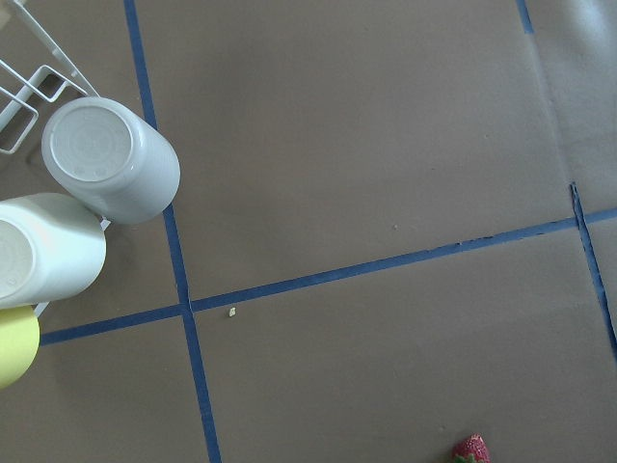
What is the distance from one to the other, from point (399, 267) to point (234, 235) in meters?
0.158

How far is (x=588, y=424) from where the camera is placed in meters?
0.430

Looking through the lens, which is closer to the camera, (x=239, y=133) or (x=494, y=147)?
(x=239, y=133)

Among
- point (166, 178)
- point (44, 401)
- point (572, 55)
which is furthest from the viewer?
point (572, 55)

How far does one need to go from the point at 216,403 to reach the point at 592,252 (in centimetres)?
39.5

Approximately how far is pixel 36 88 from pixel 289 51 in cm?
23.5

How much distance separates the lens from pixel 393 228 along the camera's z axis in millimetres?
431

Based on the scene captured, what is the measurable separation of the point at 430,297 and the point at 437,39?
0.863 ft

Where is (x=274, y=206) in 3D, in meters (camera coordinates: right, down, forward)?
(-0.033, -0.025, 0.419)

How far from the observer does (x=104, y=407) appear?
38.0 centimetres

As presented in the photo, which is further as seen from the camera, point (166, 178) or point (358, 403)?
point (358, 403)

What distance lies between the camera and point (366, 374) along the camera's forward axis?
41.0cm

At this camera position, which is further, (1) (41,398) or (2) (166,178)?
(1) (41,398)

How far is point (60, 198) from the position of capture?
0.304 m

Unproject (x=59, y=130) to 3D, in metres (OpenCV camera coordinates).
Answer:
(-0.142, -0.059, 0.254)

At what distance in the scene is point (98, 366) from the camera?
0.383 meters

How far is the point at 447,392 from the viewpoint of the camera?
1.370ft

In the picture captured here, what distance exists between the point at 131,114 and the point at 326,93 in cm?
22.4

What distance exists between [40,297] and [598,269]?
1.600 feet

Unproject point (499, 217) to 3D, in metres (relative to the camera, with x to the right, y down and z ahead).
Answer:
(0.190, -0.016, 0.446)

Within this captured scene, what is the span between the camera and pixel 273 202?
41.9 cm

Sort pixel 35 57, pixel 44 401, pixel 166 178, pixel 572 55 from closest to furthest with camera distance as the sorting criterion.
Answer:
1. pixel 166 178
2. pixel 44 401
3. pixel 35 57
4. pixel 572 55

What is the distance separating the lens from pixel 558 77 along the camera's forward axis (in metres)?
0.472
